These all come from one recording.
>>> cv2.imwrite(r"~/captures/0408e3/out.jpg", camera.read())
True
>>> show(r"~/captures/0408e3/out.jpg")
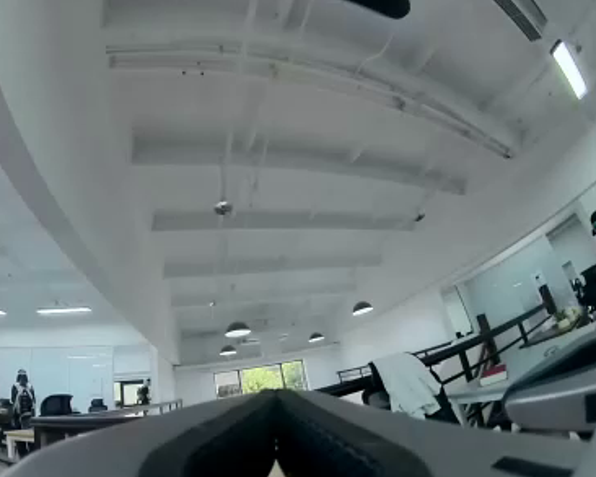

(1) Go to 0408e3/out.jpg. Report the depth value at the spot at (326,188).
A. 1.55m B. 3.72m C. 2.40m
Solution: B
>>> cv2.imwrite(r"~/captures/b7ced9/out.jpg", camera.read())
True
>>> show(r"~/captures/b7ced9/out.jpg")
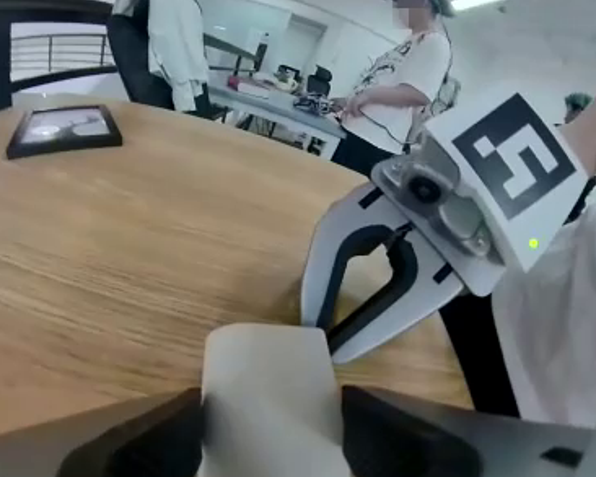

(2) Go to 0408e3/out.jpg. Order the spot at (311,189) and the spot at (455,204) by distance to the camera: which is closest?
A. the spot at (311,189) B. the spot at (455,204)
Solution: A
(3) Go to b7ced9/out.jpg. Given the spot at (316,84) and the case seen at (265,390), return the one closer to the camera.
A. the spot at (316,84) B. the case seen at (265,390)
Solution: B
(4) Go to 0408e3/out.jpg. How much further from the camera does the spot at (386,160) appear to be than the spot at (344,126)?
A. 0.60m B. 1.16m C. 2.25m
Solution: A
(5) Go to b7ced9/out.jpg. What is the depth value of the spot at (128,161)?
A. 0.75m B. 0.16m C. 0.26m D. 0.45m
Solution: C
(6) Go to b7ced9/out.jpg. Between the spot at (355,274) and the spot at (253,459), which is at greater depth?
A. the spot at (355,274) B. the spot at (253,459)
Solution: A
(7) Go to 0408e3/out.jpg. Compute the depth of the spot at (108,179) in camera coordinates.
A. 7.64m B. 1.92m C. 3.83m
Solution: B
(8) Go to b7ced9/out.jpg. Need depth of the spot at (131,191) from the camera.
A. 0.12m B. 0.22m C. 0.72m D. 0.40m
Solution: B
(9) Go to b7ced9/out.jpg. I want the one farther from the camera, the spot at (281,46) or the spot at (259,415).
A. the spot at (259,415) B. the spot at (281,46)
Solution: B
